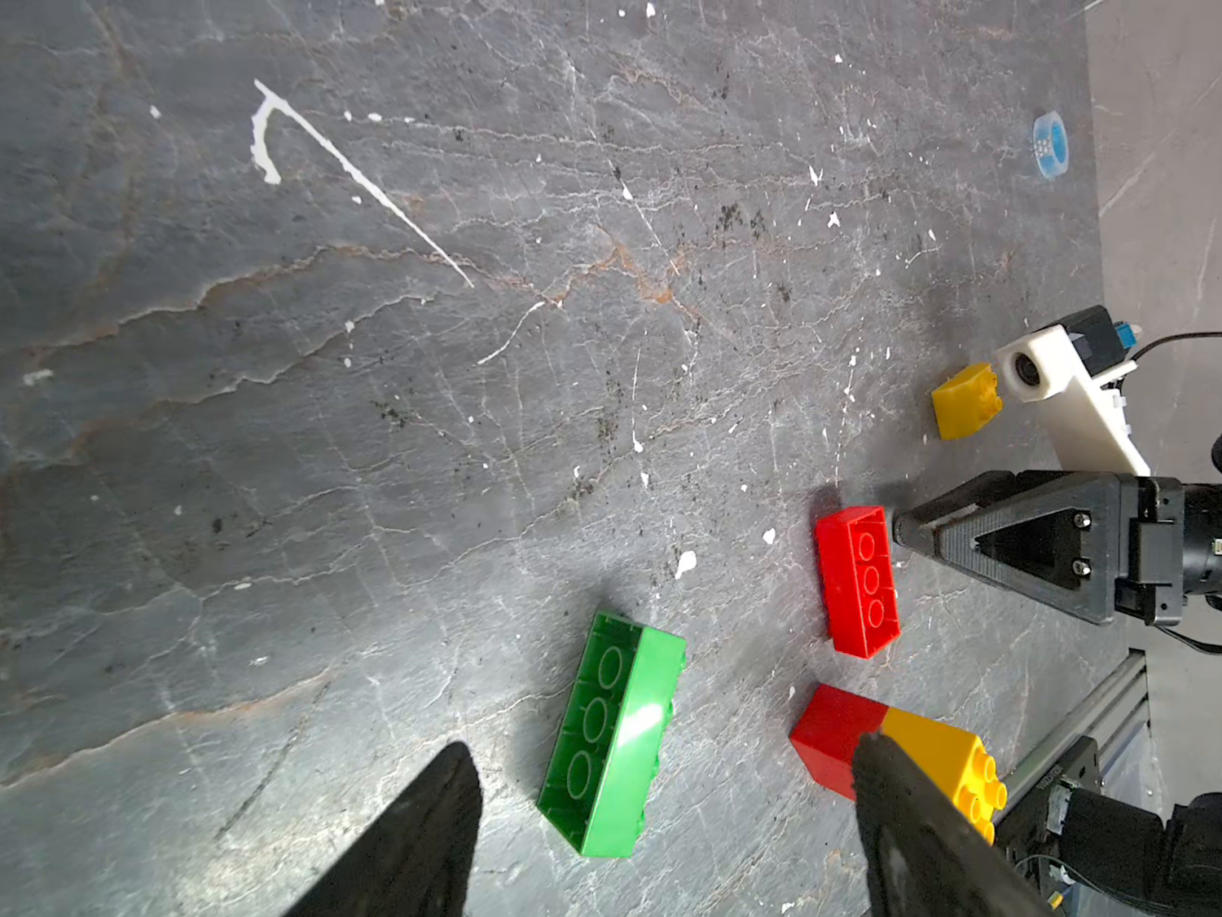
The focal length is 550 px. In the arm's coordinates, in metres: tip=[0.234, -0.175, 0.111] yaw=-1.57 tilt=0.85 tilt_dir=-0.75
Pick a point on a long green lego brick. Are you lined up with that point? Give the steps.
Long green lego brick: at (603, 769)
Spot straight below the gripper: (478, 667)
Offset right in the picture: about 0.029 m
Offset up in the picture: about -0.027 m
Picture right, in the arm's axes = (cos(yaw), sin(yaw)) = (cos(-1.57), sin(-1.57)) = (0.001, -1.000)
Picture up, in the arm's axes = (-sin(yaw), cos(yaw)) = (1.000, 0.001)
Move = offset right * picture right + offset up * picture up = 0.029 * (0.001, -1.000) + (-0.027) * (1.000, 0.001) = (-0.027, -0.029) m
New position = tip + move = (0.234, -0.175) + (-0.027, -0.029) = (0.207, -0.204) m
Length of the move = sqrt((-0.027)^2 + (-0.029)^2) = 0.040 m
Lined up (within 0.02 m)? 0.040 >= 0.02, so no
